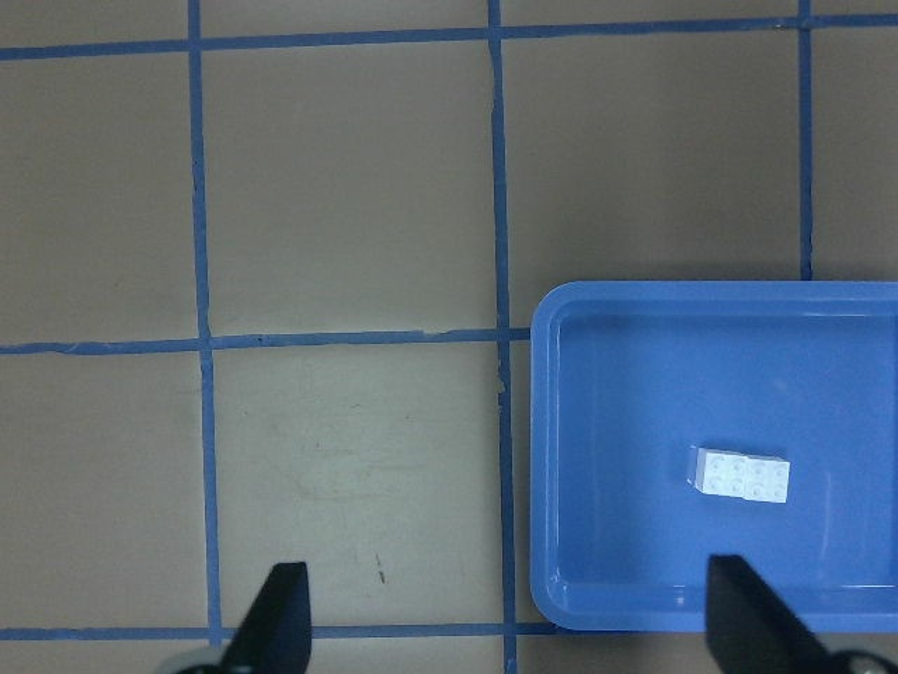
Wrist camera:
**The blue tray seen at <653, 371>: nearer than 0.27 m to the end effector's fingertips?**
No

